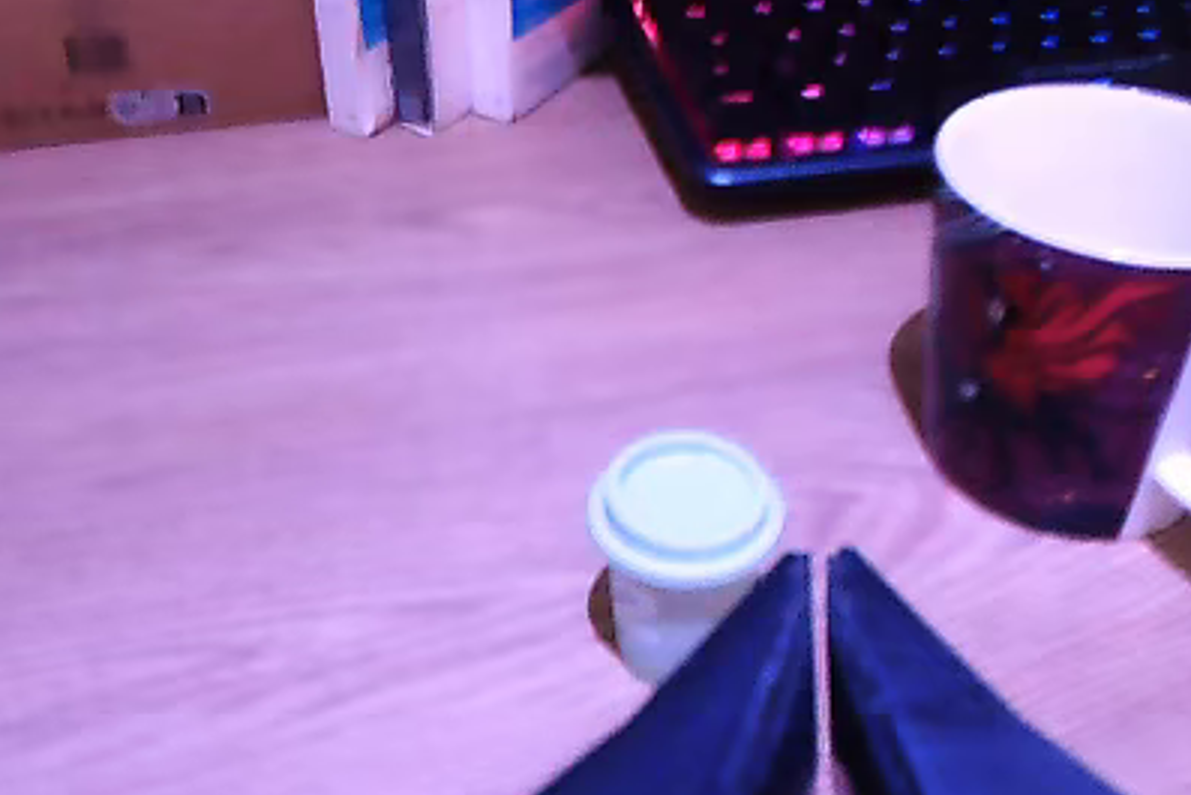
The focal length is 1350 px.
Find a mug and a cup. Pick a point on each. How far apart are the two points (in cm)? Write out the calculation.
Mug: at (1117, 370), depth ≈ 26.4 cm
Cup: at (682, 514), depth ≈ 22.7 cm
Offset across the image ≈ 8.6 cm
Depth offset = 26.4 − 22.7 = 3.7 cm
Total distance = √(offset across the image² + depth offset²) = √(8.6² + 3.7²) = 9.4 cm
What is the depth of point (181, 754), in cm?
22.6
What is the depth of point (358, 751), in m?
0.229
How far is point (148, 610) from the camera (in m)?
0.250
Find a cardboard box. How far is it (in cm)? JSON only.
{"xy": [169, 40], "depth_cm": 40.1}
